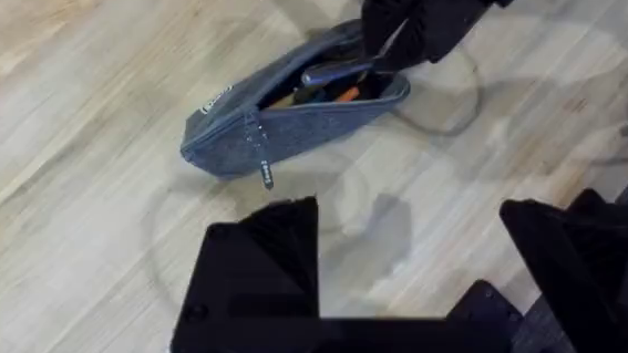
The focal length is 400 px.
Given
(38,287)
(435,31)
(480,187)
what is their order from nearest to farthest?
(435,31), (38,287), (480,187)

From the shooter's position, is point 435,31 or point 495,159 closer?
point 435,31

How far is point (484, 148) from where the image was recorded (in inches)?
18.64

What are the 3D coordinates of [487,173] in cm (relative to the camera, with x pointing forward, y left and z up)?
(47.2, -20.5, 0.4)

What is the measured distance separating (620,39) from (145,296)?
0.641 metres

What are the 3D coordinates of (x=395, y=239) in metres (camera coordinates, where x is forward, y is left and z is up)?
(0.453, -0.093, -0.071)

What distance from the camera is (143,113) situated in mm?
428

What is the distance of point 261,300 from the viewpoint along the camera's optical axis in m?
0.111

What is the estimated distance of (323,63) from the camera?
0.364 metres

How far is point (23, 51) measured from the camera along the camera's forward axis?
417 millimetres

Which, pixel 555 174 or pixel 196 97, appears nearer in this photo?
pixel 196 97

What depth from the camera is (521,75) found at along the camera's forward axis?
48.5cm

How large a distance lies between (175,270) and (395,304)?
0.241 meters

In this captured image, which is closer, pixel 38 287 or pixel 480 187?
pixel 38 287

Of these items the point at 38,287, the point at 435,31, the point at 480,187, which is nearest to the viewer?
the point at 435,31

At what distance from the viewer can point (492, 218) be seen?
0.469 meters

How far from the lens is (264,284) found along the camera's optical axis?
0.379 ft

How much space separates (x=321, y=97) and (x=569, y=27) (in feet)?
1.138

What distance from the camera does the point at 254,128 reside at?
0.357 m

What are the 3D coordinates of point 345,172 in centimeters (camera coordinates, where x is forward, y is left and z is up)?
(45.1, -3.5, 0.5)

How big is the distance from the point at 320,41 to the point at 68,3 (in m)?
0.274

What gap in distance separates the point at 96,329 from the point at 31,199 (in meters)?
0.146

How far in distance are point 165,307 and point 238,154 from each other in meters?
0.179
